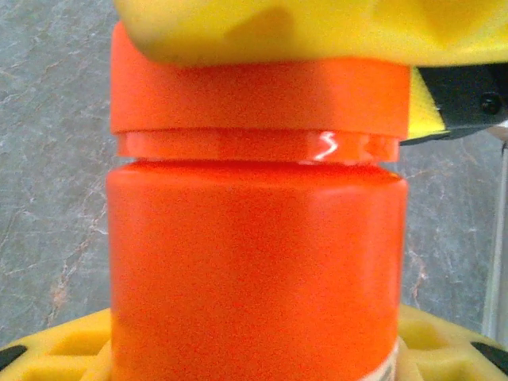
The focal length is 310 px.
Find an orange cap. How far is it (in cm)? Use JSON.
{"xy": [339, 109], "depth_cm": 4.5}
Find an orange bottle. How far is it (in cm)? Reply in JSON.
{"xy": [256, 213], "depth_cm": 4.5}
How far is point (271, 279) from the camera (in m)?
0.046
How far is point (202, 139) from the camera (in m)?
0.048
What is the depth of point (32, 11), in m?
0.404
